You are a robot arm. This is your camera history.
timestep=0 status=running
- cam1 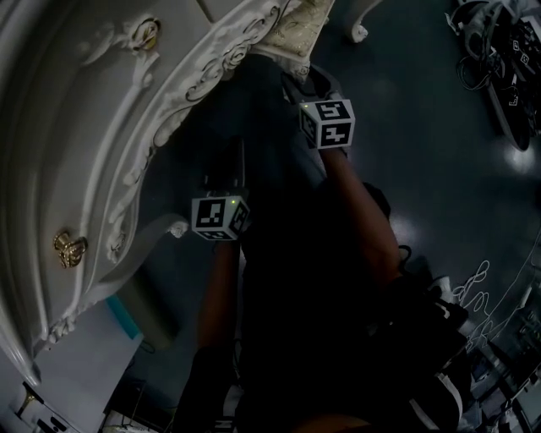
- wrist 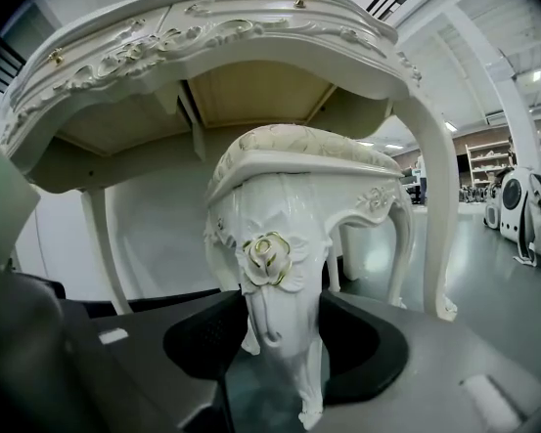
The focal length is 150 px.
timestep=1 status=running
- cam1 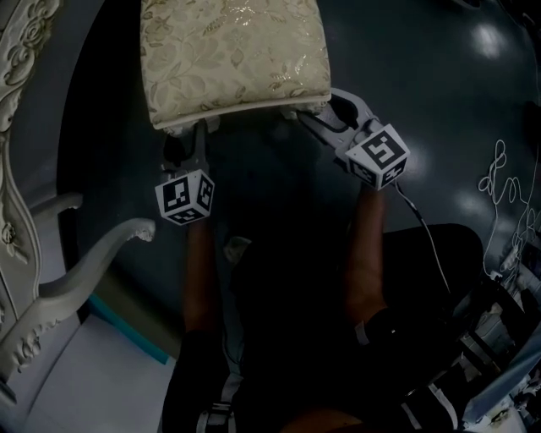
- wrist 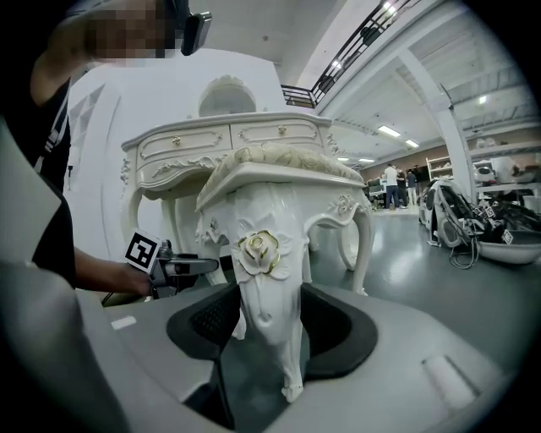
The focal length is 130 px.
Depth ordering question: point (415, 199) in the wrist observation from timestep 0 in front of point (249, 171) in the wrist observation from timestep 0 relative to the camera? no
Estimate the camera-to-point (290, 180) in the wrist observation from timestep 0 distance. 8.9 cm
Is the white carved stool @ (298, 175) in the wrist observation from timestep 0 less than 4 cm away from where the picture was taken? no
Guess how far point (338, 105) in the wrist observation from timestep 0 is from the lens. 34.7 cm
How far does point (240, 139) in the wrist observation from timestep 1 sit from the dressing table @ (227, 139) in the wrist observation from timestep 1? 3.6 cm
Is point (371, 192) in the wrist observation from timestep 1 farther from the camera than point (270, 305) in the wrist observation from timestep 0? yes
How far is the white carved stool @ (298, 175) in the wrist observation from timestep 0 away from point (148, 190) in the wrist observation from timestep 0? 52.6 cm
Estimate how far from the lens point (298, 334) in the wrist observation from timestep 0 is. 7.4 cm
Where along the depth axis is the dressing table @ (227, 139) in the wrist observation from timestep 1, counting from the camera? 31.8 cm
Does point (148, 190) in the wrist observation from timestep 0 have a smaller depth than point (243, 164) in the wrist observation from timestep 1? no
